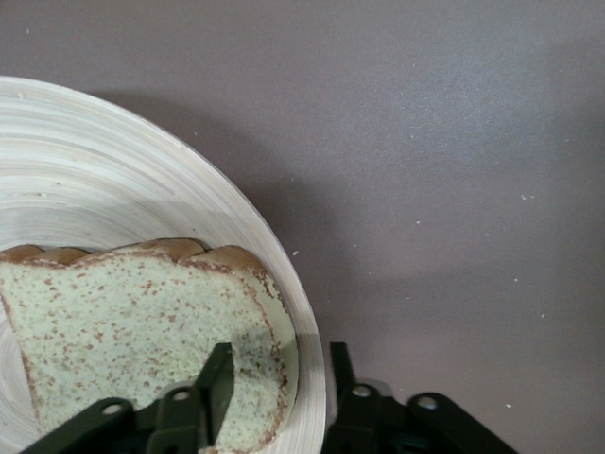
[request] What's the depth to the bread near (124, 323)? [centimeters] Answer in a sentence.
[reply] In camera coordinates, the bread near (124, 323) has a depth of 17.4 cm.
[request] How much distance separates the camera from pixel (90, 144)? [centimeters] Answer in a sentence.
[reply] The z-distance from the camera to pixel (90, 144) is 16.6 cm.
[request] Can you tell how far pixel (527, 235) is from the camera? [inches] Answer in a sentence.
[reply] The z-distance from the camera to pixel (527, 235) is 7.9 in.
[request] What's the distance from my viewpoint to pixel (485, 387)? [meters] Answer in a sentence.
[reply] Pixel (485, 387) lies at roughly 0.215 m from the camera.
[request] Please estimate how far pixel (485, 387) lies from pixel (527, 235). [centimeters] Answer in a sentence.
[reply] The distance from pixel (485, 387) to pixel (527, 235) is 9.3 cm.
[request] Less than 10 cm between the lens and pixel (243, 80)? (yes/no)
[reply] no
